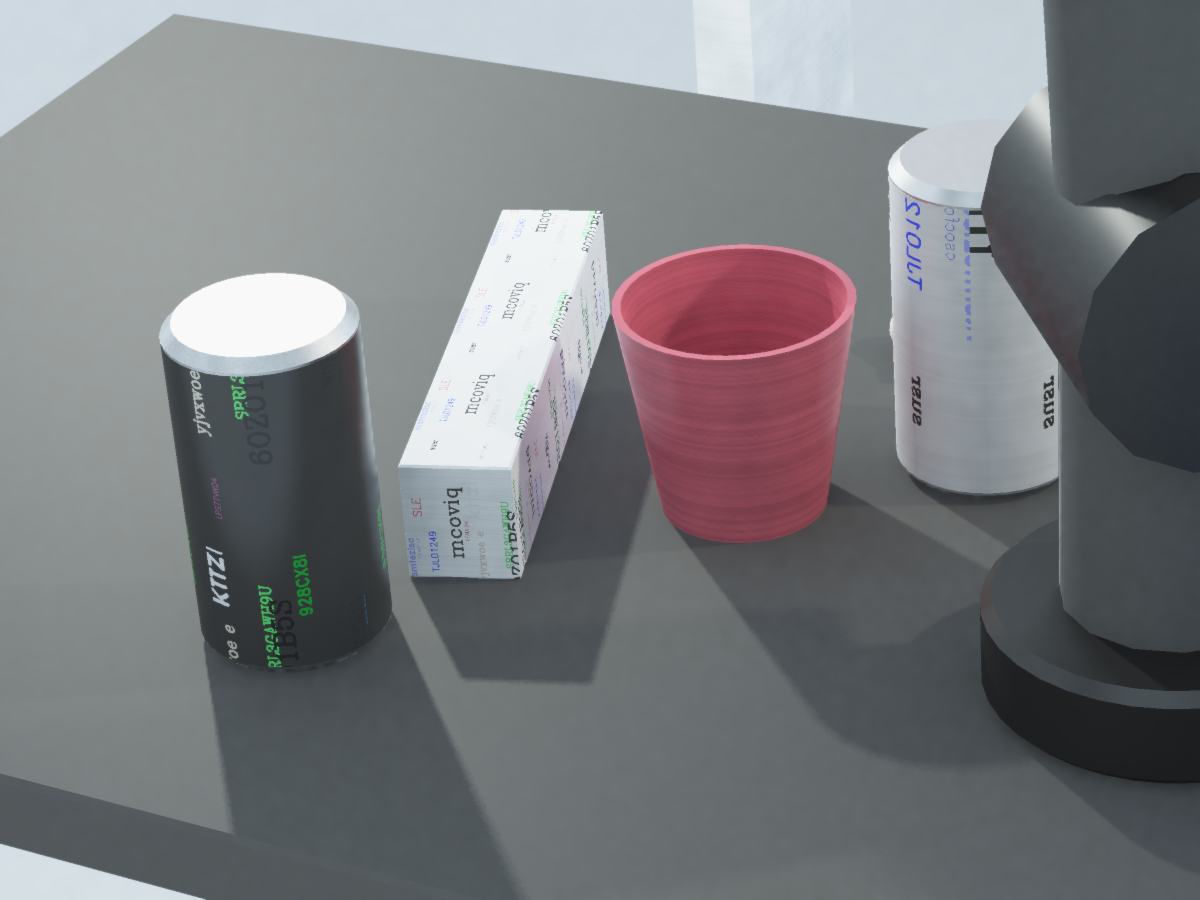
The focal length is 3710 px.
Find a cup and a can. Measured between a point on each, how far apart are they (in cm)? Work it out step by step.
Cup: at (738, 412), depth ≈ 127.1 cm
Can: at (277, 471), depth ≈ 121.1 cm
Difference in the image plane ≈ 15.4 cm
Depth difference = 127.1 - 121.1 = 6.0 cm
Straight-line distance = sqrt(difference in the image plane^2 + depth difference^2) = sqrt(15.4^2 + 6.0^2) = 16.5 cm
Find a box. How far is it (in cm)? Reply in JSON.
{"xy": [505, 397], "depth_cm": 131.6}
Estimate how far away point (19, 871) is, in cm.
262.7
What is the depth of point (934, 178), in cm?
127.2
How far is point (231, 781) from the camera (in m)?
1.20
